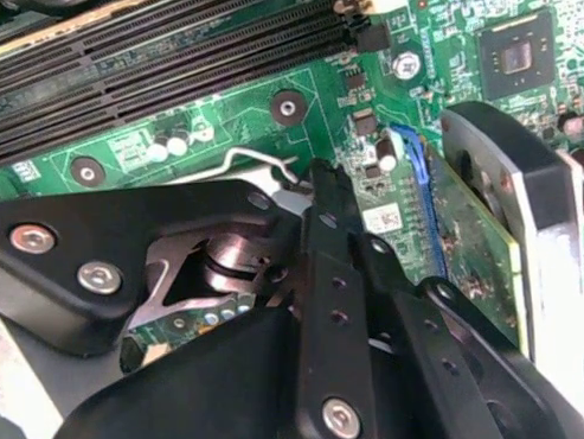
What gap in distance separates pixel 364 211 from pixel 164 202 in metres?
0.09

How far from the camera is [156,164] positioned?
16.5 centimetres

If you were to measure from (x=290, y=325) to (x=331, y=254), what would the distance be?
0.081 ft

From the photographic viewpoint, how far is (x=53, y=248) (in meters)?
0.07

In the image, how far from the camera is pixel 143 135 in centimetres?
16.0

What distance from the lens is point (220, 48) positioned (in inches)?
5.46

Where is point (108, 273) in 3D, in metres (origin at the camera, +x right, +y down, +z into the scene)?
(-0.030, 0.009, 0.076)

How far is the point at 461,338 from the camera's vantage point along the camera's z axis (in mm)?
105

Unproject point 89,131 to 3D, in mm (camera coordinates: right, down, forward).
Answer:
(-66, -29, 153)

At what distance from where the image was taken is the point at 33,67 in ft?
0.47

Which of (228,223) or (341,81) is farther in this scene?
(341,81)

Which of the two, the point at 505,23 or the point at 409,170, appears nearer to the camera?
the point at 505,23

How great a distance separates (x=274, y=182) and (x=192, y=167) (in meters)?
0.03

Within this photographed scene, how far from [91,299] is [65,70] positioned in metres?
0.10

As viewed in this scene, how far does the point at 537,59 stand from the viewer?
5.66 inches

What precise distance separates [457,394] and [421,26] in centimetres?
10.7

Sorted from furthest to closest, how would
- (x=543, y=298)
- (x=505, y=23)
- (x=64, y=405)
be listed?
(x=505, y=23), (x=543, y=298), (x=64, y=405)

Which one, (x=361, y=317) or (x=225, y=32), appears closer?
(x=361, y=317)

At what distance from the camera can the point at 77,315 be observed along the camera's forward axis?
0.07m

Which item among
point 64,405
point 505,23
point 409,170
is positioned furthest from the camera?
point 409,170

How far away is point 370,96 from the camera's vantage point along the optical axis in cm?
15.2

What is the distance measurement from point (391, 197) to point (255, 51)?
7.1 centimetres

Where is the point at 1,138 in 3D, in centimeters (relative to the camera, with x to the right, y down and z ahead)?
(-9.7, -2.7, 15.5)
